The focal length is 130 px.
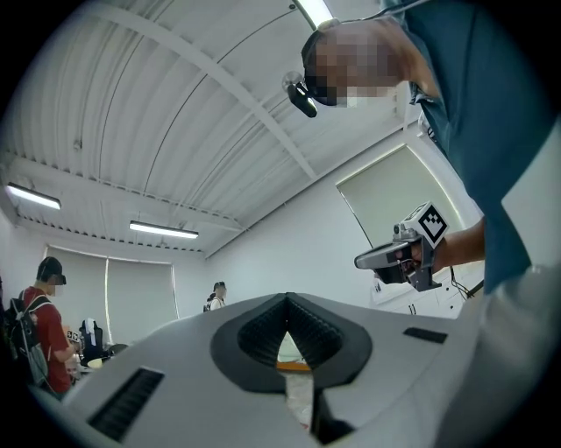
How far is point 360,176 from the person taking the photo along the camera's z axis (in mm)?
1974

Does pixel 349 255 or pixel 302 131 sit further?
pixel 349 255

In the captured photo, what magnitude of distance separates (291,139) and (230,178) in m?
1.043

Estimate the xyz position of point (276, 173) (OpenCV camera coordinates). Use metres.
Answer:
(-0.122, -0.861, 2.037)

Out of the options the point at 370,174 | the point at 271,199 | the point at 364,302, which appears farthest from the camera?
the point at 271,199

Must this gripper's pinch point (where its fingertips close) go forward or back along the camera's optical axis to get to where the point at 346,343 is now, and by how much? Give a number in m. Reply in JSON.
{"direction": "back", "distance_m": 0.056}

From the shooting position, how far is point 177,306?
2599 mm

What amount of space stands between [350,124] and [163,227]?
10.605 feet

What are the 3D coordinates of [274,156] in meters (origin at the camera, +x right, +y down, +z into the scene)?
(-0.131, -1.002, 1.729)

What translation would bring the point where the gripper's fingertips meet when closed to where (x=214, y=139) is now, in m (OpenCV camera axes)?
(-0.804, -1.055, 1.133)

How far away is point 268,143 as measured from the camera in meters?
1.527

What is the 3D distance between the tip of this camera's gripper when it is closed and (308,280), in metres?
2.188

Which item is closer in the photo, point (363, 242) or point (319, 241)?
point (363, 242)

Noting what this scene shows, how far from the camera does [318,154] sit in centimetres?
189.0

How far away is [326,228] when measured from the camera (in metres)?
2.068

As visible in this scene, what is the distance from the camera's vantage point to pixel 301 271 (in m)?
2.178

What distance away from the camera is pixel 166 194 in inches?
62.74

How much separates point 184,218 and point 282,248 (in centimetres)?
182.1

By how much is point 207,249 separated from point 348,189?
4053 millimetres

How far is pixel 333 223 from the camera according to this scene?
2.017 meters

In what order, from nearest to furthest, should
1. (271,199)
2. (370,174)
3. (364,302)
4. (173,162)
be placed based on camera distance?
(173,162), (364,302), (370,174), (271,199)

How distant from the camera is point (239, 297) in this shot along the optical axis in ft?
9.447

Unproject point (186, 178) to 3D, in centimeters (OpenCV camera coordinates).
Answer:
(-135.2, -67.8, 152.1)

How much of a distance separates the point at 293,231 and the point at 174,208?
2082 millimetres

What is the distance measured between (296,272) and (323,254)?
1.874 ft

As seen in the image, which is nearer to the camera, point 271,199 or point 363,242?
point 363,242

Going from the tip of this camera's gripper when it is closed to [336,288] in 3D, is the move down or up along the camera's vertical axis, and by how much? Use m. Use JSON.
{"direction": "down", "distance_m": 0.885}
